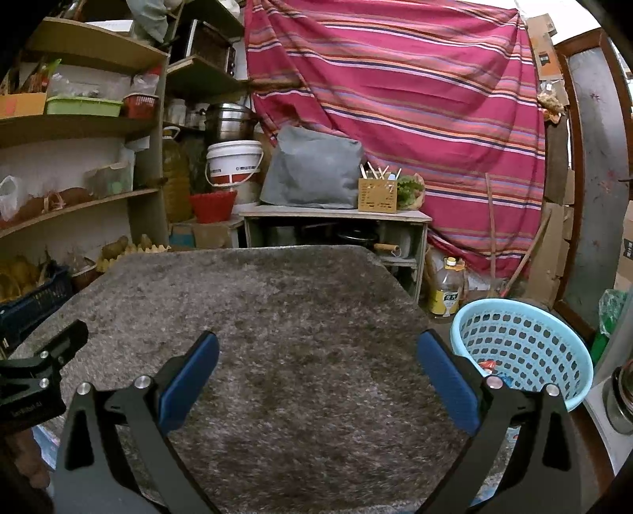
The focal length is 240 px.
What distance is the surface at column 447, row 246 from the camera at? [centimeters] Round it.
The estimated depth of the surface at column 447, row 246 from the camera is 127 centimeters.
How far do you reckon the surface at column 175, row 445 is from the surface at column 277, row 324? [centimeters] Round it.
Measured point to point, the surface at column 175, row 445 and the surface at column 277, row 324 are 21 centimeters apart.
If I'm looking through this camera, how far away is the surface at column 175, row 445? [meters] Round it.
The camera sees the surface at column 175, row 445 at a depth of 0.13 meters.
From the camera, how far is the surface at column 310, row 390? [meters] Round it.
The surface at column 310, row 390 lies at roughly 0.21 meters from the camera.
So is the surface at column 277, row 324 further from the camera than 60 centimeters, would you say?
No
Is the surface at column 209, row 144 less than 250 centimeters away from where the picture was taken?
Yes
